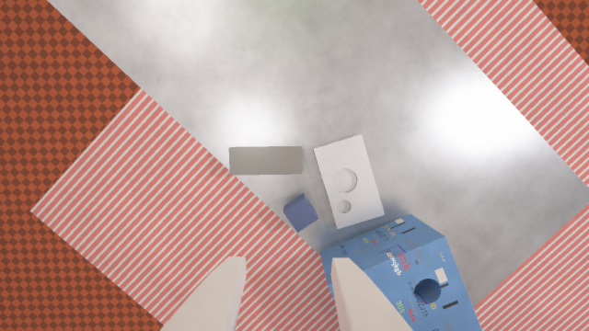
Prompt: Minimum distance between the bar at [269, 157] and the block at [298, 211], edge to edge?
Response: 2.7cm.

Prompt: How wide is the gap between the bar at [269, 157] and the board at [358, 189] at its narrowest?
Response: 1.4cm.

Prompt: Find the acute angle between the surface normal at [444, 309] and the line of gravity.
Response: 0 degrees.

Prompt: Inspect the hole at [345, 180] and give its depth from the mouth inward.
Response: 0.5cm.

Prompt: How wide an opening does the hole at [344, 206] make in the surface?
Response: 1.7cm.

